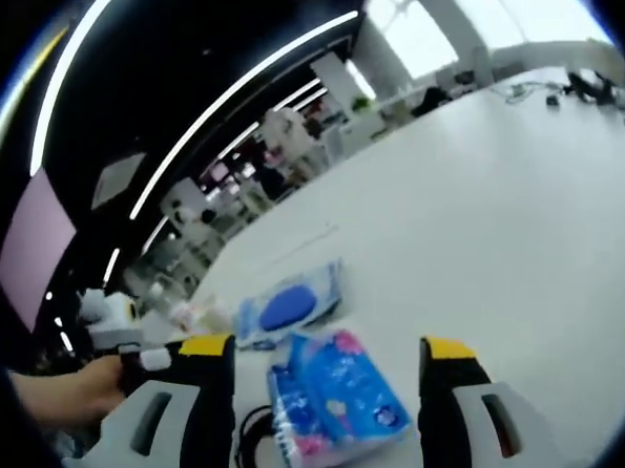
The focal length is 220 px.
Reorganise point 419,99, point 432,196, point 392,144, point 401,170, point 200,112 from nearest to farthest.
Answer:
point 432,196 → point 401,170 → point 392,144 → point 419,99 → point 200,112

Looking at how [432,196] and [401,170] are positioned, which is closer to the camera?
[432,196]

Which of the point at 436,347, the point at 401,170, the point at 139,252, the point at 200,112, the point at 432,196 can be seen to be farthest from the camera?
the point at 139,252

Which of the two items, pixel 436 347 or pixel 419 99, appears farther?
pixel 419 99

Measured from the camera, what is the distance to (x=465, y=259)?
0.20 m

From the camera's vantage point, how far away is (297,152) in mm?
2591

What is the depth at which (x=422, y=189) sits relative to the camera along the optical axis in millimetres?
371

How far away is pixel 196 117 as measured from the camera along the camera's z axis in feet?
10.83

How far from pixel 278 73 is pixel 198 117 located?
2073mm

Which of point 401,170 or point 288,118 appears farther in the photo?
point 288,118

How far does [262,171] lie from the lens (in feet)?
8.43

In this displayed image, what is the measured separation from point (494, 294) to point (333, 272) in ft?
0.72

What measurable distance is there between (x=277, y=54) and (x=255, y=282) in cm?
409.3

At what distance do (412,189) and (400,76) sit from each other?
4557 mm

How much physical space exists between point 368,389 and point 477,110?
0.83 m

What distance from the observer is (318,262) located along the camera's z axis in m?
0.40

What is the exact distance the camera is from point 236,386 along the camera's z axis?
0.847 feet

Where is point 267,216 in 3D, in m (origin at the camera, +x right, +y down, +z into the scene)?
(-0.217, -0.084, 1.056)

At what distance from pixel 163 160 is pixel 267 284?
4543 millimetres

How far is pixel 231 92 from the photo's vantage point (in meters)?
3.26

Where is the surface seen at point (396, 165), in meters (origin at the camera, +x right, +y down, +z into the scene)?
(0.222, -0.186, 0.547)

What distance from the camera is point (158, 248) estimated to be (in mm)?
4159

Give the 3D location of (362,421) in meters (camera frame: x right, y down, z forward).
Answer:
(0.037, 0.144, 0.123)
